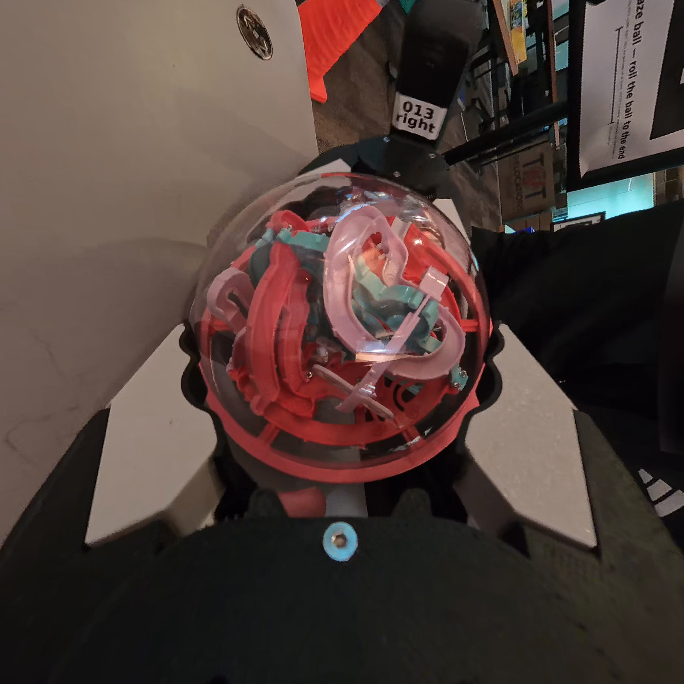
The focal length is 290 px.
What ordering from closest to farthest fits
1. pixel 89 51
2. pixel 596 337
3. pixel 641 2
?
pixel 89 51
pixel 596 337
pixel 641 2

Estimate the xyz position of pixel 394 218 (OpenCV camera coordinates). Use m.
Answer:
(0.023, -0.053, 0.123)

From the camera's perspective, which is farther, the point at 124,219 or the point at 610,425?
the point at 610,425

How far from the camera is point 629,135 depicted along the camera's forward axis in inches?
15.81

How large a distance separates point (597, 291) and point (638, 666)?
14.35 inches

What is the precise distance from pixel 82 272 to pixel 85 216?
0.101 feet

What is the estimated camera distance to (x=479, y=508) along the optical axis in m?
0.065

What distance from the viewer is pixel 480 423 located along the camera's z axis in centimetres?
7.5

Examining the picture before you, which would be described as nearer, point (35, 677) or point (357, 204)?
point (35, 677)

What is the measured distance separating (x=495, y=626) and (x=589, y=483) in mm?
39

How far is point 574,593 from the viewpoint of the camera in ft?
0.152

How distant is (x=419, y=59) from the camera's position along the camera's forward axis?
18.0cm

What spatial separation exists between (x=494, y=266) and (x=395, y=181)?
0.246m

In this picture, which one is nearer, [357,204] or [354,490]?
[357,204]

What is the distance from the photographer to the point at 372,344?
0.367 ft

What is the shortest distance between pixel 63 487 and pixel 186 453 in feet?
0.078

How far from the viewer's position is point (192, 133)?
0.653ft

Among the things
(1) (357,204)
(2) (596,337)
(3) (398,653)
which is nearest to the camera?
(3) (398,653)

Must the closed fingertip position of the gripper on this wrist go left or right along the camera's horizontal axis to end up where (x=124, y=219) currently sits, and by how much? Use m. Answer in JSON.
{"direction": "left", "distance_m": 0.127}

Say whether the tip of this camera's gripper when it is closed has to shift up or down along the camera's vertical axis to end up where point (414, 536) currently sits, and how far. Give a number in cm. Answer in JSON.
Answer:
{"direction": "down", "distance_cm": 4.9}

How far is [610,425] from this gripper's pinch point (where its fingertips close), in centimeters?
29.1

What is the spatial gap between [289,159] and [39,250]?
20.4 cm

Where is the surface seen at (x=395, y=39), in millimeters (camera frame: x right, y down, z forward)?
(381, -2166, 2051)

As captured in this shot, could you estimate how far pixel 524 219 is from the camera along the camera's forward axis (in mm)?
4530

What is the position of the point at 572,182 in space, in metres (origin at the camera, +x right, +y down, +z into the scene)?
(0.380, -0.262, 0.472)

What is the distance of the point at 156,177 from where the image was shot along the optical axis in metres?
0.180

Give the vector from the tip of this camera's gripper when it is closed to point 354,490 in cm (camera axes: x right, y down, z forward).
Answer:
(1.4, 18.7, 17.9)
